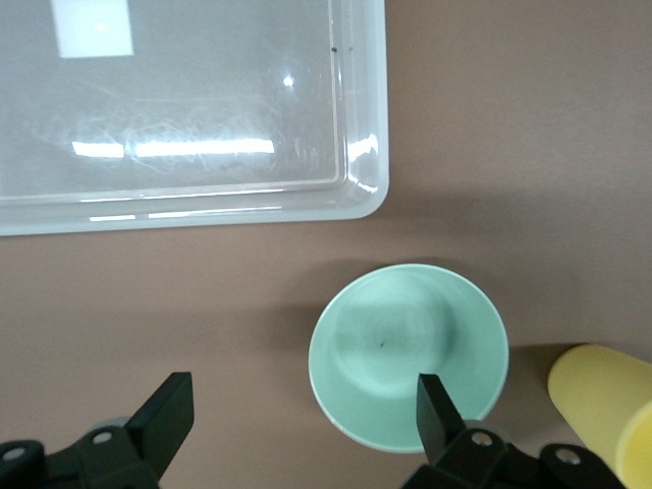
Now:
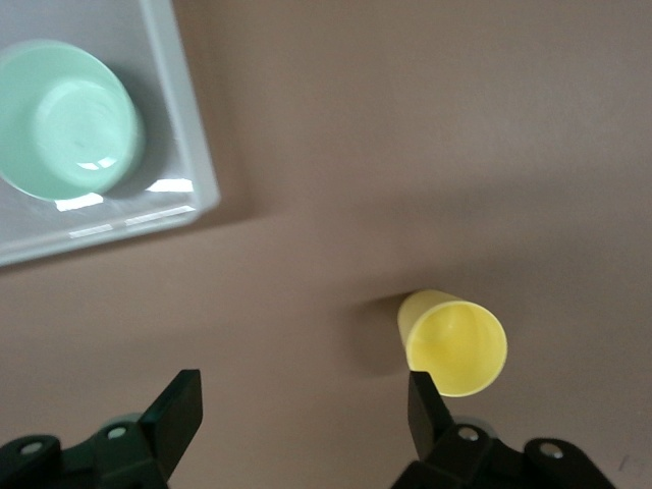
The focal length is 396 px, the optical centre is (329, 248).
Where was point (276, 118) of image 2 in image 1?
[448, 83]
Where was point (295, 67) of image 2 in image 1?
[489, 17]
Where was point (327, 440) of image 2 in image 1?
out of view
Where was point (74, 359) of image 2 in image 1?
[114, 359]
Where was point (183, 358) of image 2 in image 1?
[258, 381]
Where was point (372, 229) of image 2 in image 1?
[540, 254]
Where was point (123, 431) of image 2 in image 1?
on the gripper
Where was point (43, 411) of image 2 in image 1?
[61, 419]
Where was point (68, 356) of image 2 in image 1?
[106, 354]
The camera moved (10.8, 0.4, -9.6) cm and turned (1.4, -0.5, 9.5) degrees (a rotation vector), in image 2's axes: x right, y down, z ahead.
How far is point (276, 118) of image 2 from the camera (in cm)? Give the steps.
Same point in image 1: (448, 83)
Lens distortion: small
With the camera's turn undone = (448, 83) rotated by (-1.4, 0.5, -9.5) degrees = (423, 76)
Shift in x = 423 - 276 = 147 px
Pixels from centre = 423 - 329 = 94 px
Depth = (focal length * move right - pixels from centre * move ahead) / shift = (396 * 10.8 - 94 * (-9.6)) / 147 = (4276.8 - (-902.4)) / 147 = 5179.2 / 147 = 35.2 cm
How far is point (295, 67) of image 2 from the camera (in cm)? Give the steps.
Same point in image 1: (489, 17)
Lens distortion: small
With the camera's turn undone = (489, 17) rotated by (-1.4, 0.5, -9.5) degrees = (452, 6)
Shift in x = 452 - 295 = 157 px
Pixels from centre = 452 - 329 = 123 px
Depth = (focal length * move right - pixels from centre * move ahead) / shift = (396 * 10.8 - 123 * (-9.6)) / 157 = (4276.8 - (-1180.8)) / 157 = 5457.6 / 157 = 34.8 cm
